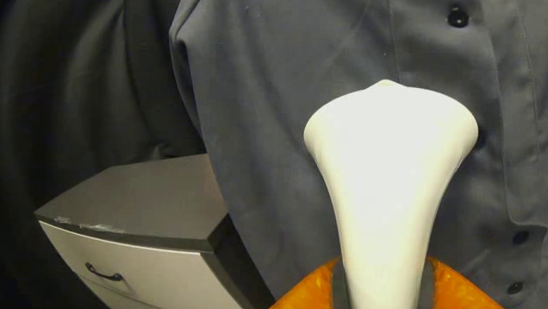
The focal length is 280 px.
The nearer to the camera, of the spot at x=261, y=35 and the spot at x=348, y=2, is the spot at x=348, y=2.
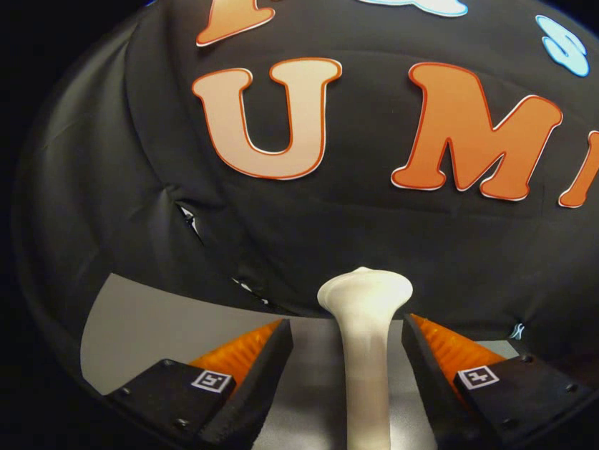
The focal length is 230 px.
The nearer to the camera, of the spot at x=524, y=199 and the spot at x=207, y=239, is the spot at x=524, y=199.
